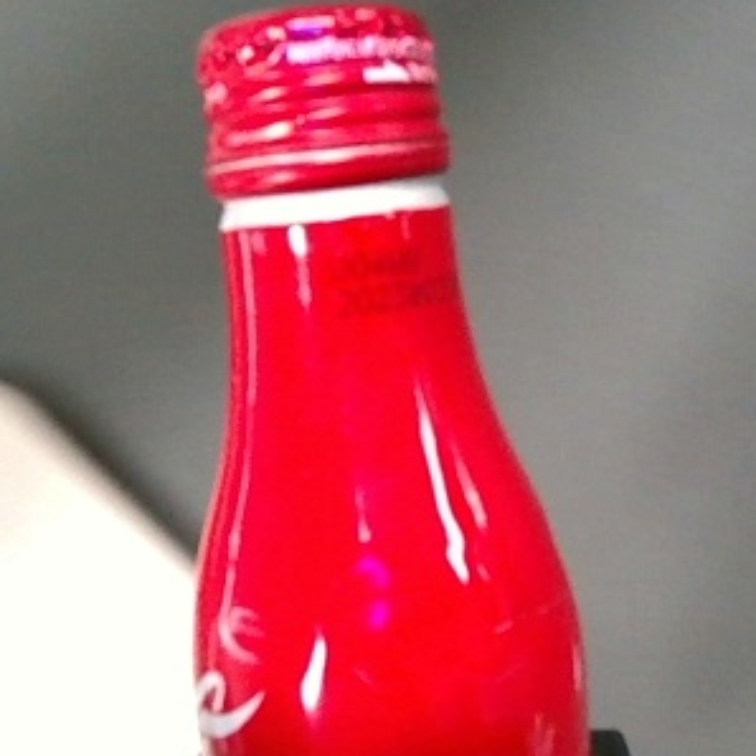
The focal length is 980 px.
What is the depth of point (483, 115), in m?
0.307
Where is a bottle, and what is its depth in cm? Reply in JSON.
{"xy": [391, 673], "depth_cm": 10.6}
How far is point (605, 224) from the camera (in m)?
0.305
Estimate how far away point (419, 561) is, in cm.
10.7
